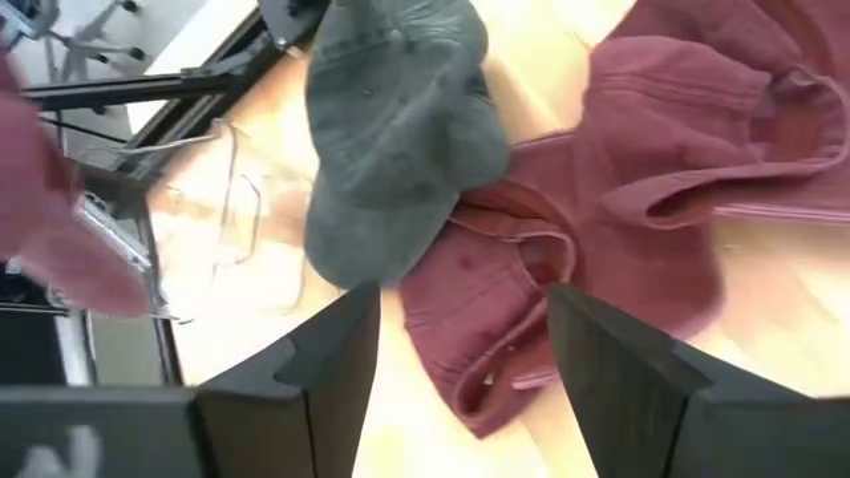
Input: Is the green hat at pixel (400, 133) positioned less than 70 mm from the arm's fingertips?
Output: no
